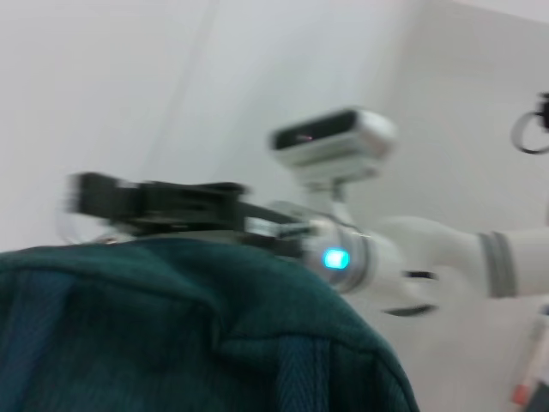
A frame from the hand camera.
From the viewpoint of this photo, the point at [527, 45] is 184 cm away.
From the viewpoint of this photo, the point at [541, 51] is 183 cm away.
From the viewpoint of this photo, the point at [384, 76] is 154 cm away.
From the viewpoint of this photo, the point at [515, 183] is 168 cm away.
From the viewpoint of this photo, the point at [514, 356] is 146 cm away.
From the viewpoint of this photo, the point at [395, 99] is 181 cm away.
